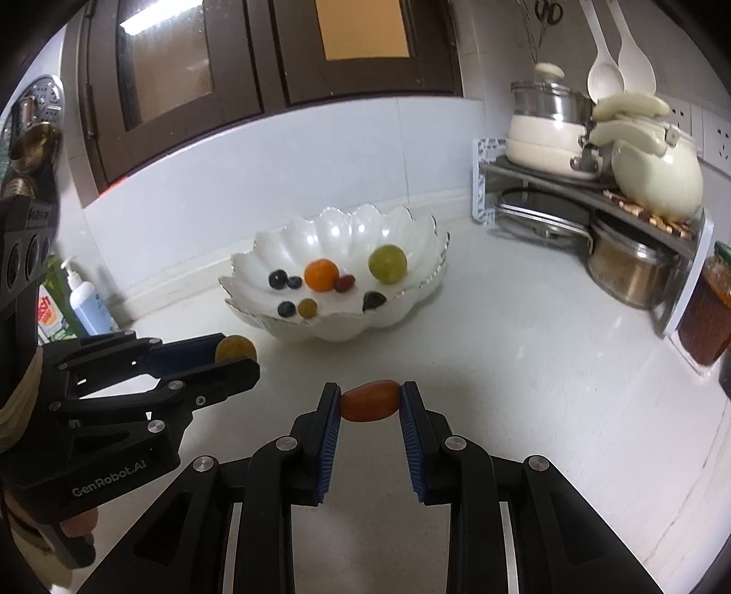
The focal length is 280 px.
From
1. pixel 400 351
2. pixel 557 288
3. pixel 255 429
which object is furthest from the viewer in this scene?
pixel 557 288

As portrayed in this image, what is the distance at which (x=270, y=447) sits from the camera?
2.96 inches

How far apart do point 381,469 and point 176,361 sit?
0.519 feet

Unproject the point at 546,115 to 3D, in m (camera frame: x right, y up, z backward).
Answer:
(0.253, 0.284, -0.267)

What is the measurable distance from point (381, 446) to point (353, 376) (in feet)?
0.256

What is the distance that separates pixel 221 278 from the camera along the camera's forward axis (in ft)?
1.009

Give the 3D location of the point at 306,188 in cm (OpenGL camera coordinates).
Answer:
(-10.3, 20.6, -42.1)

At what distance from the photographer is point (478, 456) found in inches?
2.77

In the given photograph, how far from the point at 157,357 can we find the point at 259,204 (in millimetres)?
359

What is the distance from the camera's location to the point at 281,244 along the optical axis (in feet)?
1.368

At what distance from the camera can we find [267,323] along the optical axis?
0.793 feet

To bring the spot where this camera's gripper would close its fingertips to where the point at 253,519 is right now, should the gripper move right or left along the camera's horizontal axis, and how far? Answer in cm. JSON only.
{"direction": "left", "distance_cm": 2.7}

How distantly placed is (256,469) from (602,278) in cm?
44.2

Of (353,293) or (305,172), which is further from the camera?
(305,172)

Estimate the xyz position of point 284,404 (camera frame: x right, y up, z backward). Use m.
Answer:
(-0.079, -0.084, -0.245)

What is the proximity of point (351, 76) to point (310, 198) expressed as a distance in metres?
0.252

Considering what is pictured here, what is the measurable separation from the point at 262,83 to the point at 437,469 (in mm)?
552

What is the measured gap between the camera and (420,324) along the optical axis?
307mm

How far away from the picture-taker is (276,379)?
270 millimetres

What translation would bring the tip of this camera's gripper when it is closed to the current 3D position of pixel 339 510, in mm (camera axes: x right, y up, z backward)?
(-22, -103, -36)

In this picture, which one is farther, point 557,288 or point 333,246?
point 333,246

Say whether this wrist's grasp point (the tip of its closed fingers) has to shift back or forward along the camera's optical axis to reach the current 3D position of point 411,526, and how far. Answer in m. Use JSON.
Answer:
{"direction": "forward", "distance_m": 0.021}

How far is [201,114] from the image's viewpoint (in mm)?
328

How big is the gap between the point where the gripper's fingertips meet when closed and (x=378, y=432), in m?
0.103

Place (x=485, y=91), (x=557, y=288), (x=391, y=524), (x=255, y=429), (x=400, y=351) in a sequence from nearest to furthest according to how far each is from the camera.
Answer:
(x=391, y=524) < (x=255, y=429) < (x=400, y=351) < (x=557, y=288) < (x=485, y=91)

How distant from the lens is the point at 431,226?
353 millimetres
